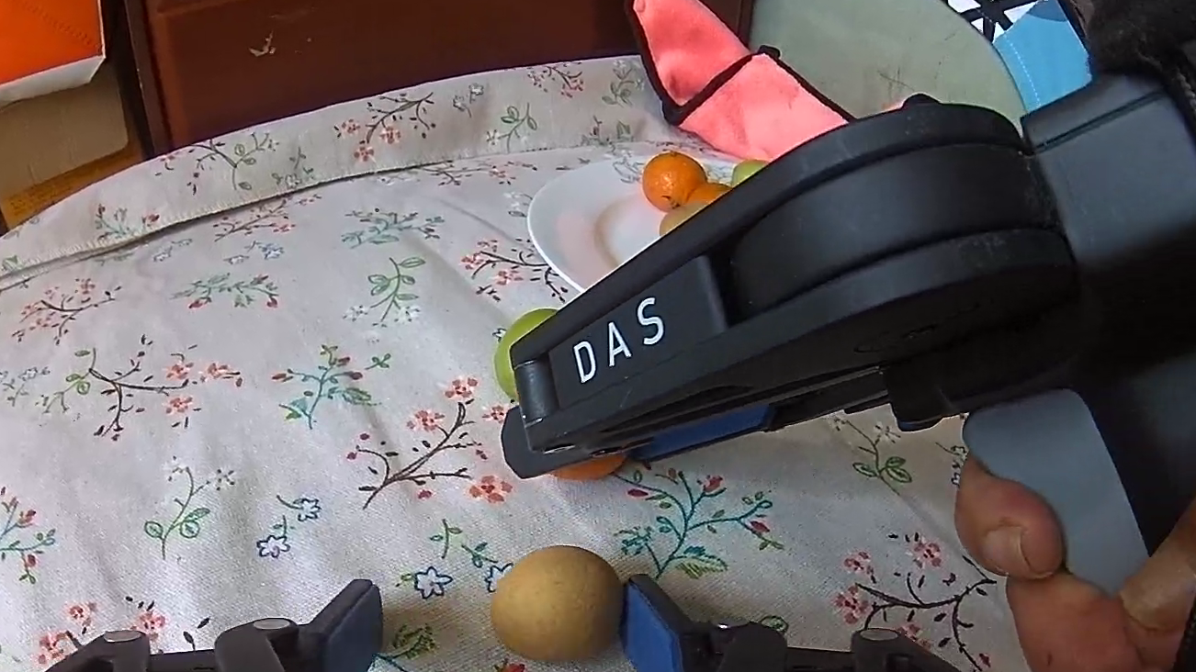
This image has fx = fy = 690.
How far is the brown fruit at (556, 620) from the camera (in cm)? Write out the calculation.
Real span ≈ 2.7 cm
Endpoints: (556, 546), (556, 663)
Span in pixels = 663 − 546 = 117 px
Depth = focal length × real span / span in pixels = 690 × 2.7 / 117 = 15.9 cm
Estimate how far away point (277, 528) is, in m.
0.189
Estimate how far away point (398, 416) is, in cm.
22.2
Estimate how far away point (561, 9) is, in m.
0.398
